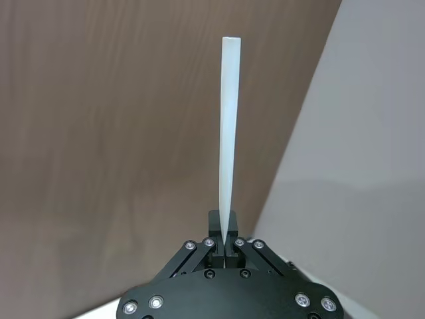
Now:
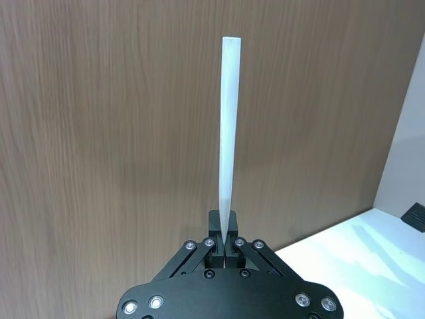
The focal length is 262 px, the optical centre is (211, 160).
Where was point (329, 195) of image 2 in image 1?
hidden
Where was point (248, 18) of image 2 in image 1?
[154, 47]
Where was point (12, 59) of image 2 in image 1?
out of view
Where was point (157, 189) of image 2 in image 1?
[11, 215]
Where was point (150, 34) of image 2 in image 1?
[29, 32]
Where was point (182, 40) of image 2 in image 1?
[74, 50]
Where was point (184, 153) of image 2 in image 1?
[57, 175]
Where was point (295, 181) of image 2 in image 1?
[184, 212]
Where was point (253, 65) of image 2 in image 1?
[154, 93]
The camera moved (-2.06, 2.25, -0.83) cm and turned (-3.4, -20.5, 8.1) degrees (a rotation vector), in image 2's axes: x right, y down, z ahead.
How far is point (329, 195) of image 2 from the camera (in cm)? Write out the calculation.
In image 1: hidden, so can't triangulate
Depth by eye ~ 57.0 cm
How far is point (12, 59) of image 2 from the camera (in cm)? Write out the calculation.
In image 1: out of view, so can't triangulate
Depth by eye ~ 20.3 cm
